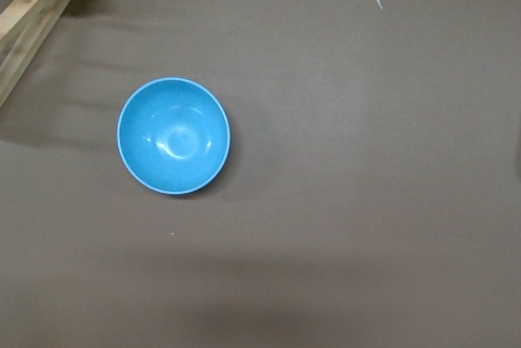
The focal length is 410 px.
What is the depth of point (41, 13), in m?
0.500
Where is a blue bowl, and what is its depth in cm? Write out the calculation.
Position in the image: (174, 136)
Endpoints: (174, 78), (174, 195)
Size in the image = 195 − 78 = 117 px
Actual size ≈ 13.7 cm
Distance from the camera = focal length × actual size ÷ size in the image = 410 × 13.7 ÷ 117 = 48.0 cm
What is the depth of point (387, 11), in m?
0.497
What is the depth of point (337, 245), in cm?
54.5
